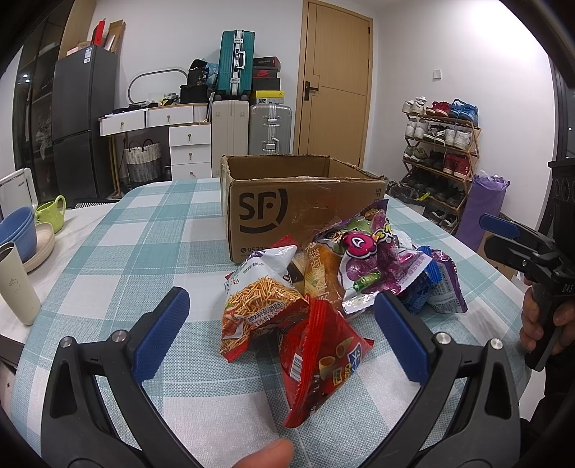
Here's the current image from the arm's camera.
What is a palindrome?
A palindrome is a word or phrase that reads the same forwards and backwards.
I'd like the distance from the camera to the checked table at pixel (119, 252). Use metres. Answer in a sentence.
The checked table at pixel (119, 252) lies at roughly 0.262 m from the camera.
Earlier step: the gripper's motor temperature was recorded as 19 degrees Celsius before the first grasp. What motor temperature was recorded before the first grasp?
19 degrees Celsius.
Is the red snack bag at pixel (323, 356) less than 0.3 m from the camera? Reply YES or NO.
YES
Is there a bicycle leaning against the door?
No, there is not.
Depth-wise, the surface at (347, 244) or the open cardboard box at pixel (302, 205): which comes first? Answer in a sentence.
Comparing the surface at (347, 244) with the open cardboard box at pixel (302, 205), the nearer to the camera is the surface at (347, 244).
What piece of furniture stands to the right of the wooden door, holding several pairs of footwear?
A shoe rack.
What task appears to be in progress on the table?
Sorting or packing snack bags, apparently with the cardboard box.
